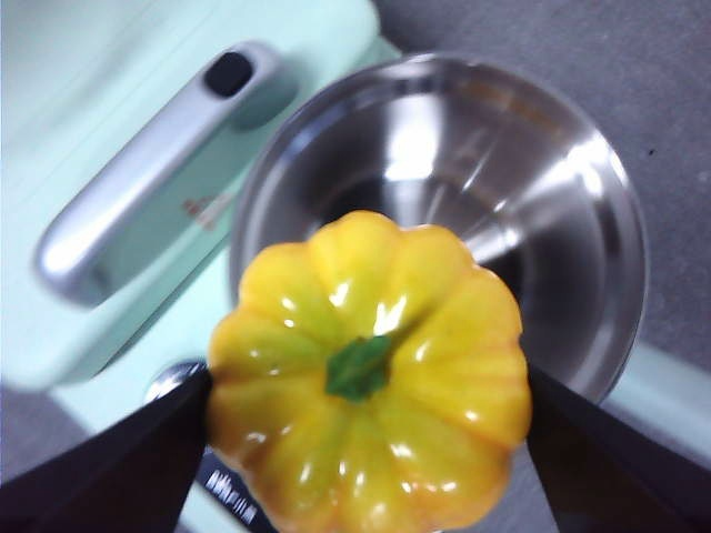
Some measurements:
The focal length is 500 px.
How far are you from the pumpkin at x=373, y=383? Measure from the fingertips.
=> about 1.5 centimeters
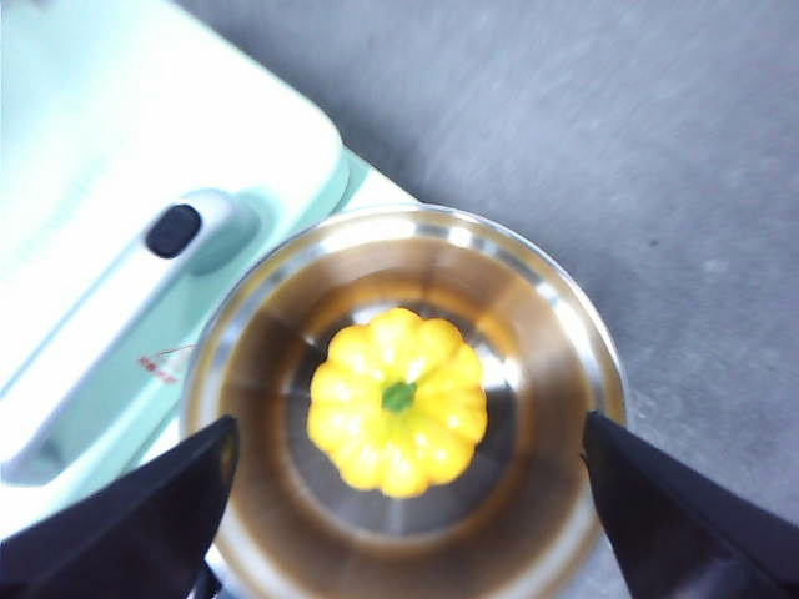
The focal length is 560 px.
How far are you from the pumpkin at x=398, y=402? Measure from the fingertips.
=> about 10.3 centimeters
